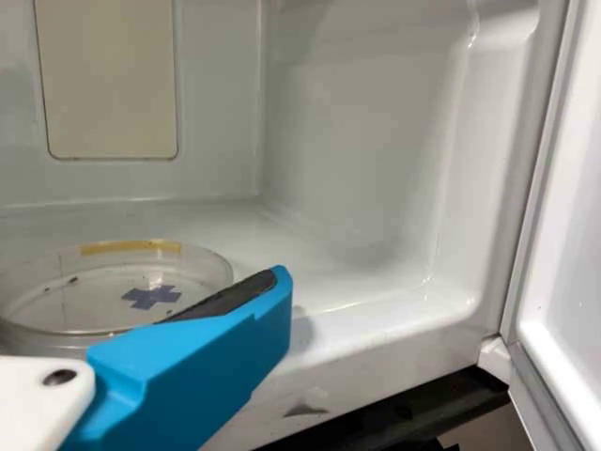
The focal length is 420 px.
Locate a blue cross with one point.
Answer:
[151, 297]

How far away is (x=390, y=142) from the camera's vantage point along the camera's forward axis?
0.250 metres

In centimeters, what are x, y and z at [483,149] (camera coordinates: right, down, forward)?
(8.5, -3.5, 19.8)

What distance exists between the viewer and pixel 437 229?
0.227 metres

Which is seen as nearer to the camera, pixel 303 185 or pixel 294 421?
pixel 294 421

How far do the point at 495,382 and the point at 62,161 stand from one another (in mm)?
328

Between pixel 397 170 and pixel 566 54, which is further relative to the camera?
pixel 397 170

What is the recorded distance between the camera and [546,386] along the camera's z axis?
16.6 cm

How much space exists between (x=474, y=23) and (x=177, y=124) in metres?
0.236

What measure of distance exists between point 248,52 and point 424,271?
232 mm

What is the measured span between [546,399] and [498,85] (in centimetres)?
13.2

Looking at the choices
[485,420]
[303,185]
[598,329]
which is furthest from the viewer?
[303,185]

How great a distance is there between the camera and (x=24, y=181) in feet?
1.044

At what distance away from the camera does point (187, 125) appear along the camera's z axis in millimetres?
351

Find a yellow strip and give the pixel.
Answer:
(132, 246)

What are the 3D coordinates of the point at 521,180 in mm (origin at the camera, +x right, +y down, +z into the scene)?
(98, -20, 189)

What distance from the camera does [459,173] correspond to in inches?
8.32

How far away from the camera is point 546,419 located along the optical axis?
163mm

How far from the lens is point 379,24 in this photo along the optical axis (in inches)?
9.77
